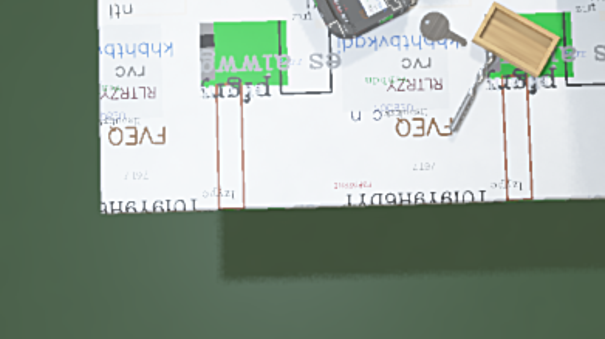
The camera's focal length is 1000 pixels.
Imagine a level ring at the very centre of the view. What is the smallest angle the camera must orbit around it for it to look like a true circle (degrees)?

6°

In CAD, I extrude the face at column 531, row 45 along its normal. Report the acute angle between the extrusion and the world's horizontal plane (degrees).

90°

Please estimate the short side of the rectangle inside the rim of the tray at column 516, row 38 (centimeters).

3.2 cm

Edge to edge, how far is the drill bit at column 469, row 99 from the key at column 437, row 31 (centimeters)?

2.1 cm

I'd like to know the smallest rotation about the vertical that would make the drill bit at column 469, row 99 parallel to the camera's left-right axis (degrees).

62°

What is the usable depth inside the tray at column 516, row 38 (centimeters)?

0.8 cm

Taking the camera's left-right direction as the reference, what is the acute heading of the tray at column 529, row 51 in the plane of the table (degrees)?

30°

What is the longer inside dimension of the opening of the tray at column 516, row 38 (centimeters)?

6.1 cm

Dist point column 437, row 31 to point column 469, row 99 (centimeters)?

7.1 cm

